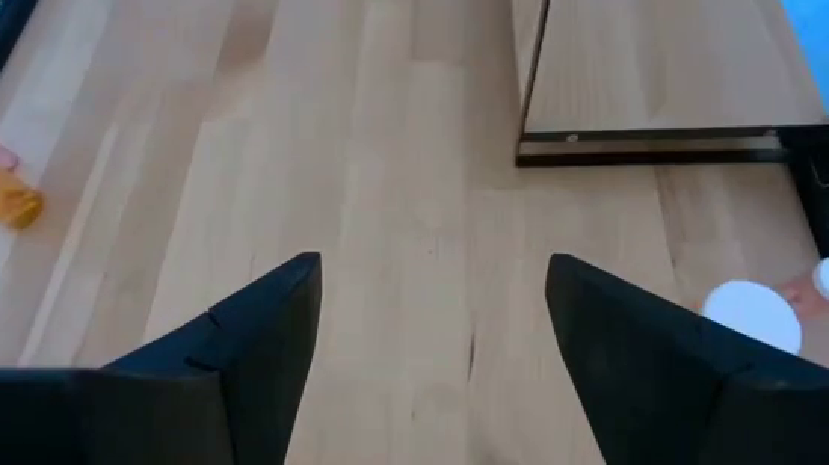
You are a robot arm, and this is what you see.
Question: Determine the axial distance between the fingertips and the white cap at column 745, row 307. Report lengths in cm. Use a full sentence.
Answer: In the pointing direction, the distance still to close between the jaws and the white cap at column 745, row 307 is 12.4cm.

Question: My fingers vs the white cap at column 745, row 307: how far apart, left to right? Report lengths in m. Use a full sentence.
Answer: The lateral shift required before the jaws line up with the white cap at column 745, row 307 is 0.177m to the right.

